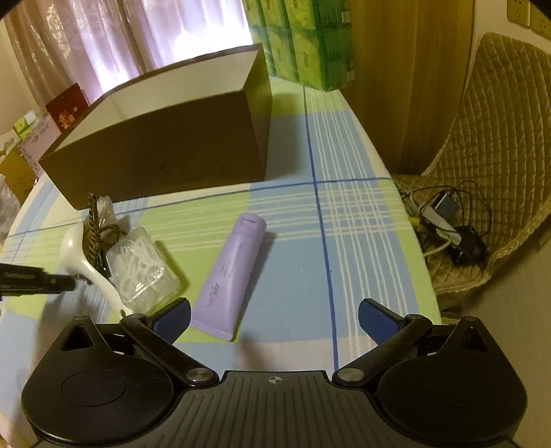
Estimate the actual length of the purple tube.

0.113 m

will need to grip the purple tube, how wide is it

0.033 m

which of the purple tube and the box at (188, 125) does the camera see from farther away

the box

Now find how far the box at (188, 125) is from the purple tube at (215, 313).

0.188 m

